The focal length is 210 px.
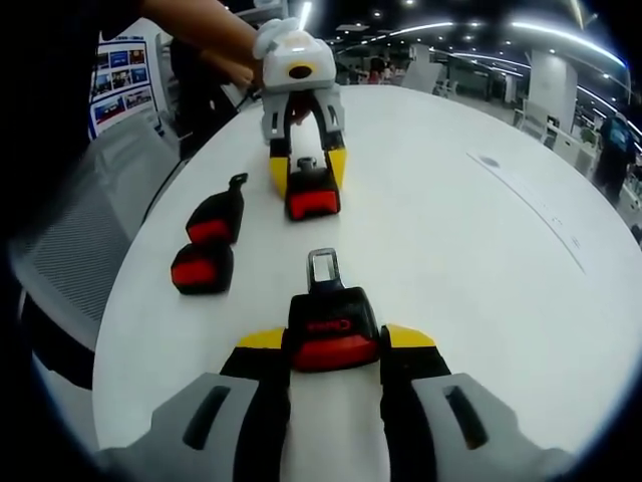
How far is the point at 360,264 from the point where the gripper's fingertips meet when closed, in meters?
0.06

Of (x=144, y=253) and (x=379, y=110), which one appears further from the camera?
(x=379, y=110)

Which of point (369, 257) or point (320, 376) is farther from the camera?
point (369, 257)

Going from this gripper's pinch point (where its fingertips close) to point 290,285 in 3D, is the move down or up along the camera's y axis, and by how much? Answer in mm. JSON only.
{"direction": "up", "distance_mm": 26}

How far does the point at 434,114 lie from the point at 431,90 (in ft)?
2.66

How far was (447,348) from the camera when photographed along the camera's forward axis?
107 mm

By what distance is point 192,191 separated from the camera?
29.9cm

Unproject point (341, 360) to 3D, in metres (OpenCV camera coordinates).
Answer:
(0.007, 0.063, 0.096)

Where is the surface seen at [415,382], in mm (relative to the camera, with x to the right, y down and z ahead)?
(31, 50, 57)

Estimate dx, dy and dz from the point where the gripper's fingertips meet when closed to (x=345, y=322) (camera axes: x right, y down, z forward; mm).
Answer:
(6, -17, -20)

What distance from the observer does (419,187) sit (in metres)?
0.24

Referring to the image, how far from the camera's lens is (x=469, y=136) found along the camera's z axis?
1.284ft

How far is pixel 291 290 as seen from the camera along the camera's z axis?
15.4 cm

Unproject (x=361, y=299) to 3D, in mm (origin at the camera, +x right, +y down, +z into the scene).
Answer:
(20, 35, 117)

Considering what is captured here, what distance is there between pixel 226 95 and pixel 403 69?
439.3cm

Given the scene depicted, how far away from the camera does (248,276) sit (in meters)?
0.17

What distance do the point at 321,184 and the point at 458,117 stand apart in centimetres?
64.6

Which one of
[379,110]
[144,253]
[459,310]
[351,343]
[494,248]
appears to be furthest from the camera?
[379,110]

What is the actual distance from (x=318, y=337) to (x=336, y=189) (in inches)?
5.39

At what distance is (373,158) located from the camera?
0.31 m

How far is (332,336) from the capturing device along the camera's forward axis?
10.0cm

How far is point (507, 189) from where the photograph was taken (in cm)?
23.3

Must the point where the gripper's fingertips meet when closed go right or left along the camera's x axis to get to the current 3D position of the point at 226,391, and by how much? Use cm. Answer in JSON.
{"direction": "left", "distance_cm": 3.8}

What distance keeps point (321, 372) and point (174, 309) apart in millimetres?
136

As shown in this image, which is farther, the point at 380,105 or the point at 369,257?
the point at 380,105

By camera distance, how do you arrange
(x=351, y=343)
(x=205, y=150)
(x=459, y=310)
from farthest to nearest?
(x=205, y=150), (x=459, y=310), (x=351, y=343)

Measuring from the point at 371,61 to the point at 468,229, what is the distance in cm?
520.3
